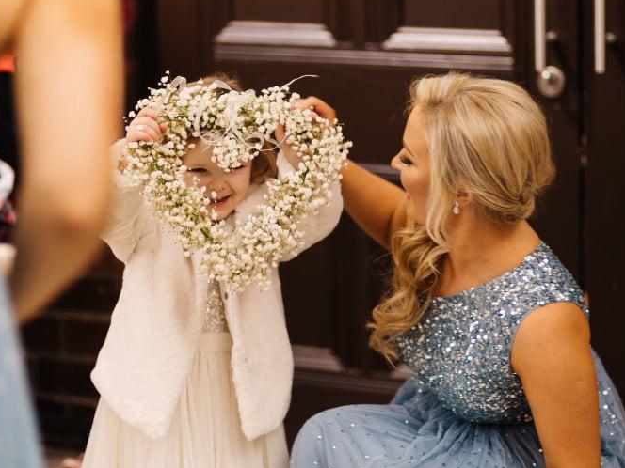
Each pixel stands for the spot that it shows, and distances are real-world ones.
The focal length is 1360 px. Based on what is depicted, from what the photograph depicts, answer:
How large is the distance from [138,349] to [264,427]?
28 centimetres

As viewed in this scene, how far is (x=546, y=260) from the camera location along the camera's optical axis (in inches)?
100

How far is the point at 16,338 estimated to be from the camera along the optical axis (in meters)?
1.21

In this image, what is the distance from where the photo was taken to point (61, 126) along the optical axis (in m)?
1.20

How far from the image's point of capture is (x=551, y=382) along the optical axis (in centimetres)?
239

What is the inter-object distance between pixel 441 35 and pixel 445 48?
4 cm

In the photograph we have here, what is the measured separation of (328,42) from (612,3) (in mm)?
734

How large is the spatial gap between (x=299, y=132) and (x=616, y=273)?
122cm

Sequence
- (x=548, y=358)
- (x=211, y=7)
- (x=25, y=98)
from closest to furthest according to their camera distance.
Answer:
(x=25, y=98) → (x=548, y=358) → (x=211, y=7)

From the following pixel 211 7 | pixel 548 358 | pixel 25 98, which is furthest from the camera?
pixel 211 7

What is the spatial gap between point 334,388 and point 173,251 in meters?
1.30

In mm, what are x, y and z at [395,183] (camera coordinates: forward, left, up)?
(3506, -214, 129)

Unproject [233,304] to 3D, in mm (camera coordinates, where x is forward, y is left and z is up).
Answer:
(2560, 148, -132)

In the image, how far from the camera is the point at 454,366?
2.58 metres

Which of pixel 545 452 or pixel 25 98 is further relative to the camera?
pixel 545 452

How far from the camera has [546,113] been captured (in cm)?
337

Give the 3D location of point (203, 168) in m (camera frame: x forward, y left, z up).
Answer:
(2.54, 0.20, 0.12)

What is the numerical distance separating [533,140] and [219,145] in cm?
57

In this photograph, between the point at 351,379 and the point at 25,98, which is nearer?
the point at 25,98

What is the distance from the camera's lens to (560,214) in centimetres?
342

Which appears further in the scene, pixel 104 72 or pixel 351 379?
pixel 351 379

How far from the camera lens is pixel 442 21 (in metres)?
3.43

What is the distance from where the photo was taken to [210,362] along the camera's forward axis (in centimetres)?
263
